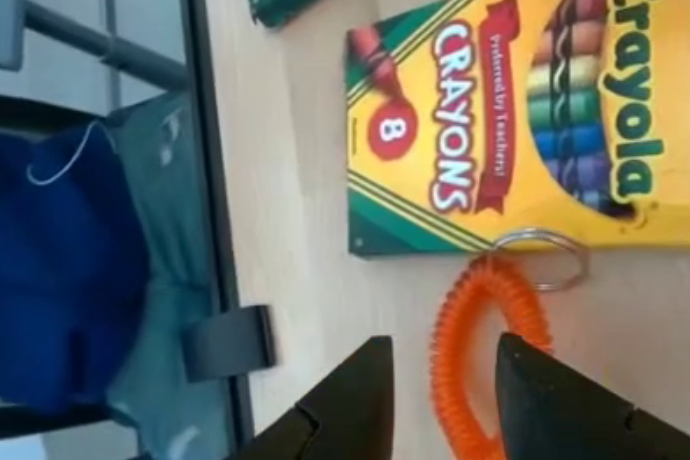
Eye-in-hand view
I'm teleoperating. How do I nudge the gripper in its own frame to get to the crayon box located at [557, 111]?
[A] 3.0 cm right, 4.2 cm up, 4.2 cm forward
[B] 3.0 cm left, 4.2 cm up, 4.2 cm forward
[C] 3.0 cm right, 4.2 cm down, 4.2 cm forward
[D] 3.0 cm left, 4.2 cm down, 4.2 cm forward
A

